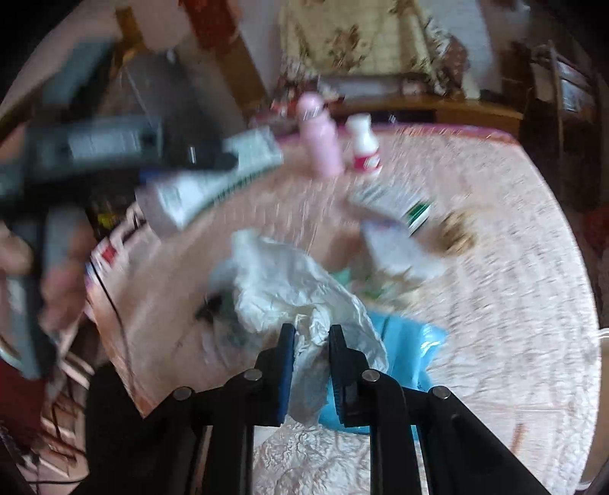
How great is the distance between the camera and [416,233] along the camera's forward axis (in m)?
0.261

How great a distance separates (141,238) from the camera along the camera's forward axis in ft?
1.928

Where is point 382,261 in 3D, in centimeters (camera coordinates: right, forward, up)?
(5.8, 17.6, 0.6)

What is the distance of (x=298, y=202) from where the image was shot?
0.391m

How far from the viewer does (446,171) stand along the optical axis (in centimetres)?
33.4

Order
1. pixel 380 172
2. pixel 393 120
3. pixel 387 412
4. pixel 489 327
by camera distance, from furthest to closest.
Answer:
pixel 393 120 → pixel 380 172 → pixel 489 327 → pixel 387 412

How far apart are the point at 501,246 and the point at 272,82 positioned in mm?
1950

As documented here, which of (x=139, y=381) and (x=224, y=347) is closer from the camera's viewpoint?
(x=224, y=347)

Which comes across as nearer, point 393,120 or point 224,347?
point 224,347

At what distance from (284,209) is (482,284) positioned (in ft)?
1.036

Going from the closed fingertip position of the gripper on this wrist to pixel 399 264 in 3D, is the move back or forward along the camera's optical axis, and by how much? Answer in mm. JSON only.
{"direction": "forward", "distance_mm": 41}

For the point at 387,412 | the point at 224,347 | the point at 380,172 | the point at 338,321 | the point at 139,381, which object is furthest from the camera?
the point at 380,172

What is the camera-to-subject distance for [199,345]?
0.247 metres

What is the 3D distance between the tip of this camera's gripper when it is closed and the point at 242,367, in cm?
11.0

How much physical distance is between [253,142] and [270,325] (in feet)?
0.449

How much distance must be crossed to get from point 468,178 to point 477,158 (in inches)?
4.23

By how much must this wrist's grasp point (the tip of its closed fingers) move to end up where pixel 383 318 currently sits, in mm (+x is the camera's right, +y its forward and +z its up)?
(58, 45, -2)

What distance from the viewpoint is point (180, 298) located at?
31.9 cm

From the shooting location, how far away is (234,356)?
204 mm

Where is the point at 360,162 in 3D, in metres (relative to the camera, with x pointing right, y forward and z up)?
(0.093, 0.382, 0.189)

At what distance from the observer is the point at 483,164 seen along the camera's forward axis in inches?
12.60

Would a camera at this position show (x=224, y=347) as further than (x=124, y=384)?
No

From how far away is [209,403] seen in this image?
0.213 ft

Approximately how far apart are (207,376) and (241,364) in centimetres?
5.5

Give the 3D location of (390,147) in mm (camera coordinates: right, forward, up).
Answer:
(185, 455, 272)

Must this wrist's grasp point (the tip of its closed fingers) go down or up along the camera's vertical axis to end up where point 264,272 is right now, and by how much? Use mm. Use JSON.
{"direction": "up", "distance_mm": 34}

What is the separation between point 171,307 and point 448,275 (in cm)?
37.2
